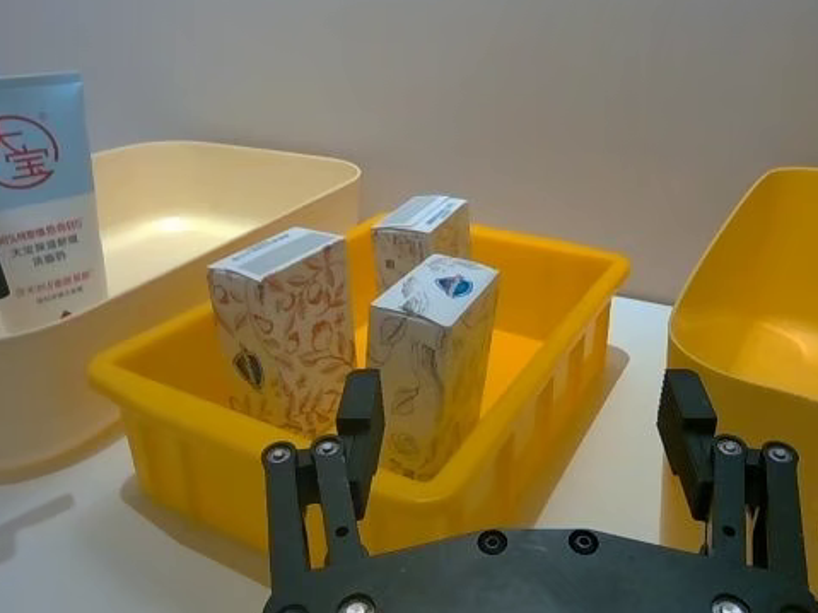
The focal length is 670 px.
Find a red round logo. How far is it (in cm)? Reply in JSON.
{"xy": [14, 151], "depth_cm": 34.5}
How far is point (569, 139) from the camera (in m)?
0.500
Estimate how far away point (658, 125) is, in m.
0.472
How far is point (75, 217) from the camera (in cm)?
36.8
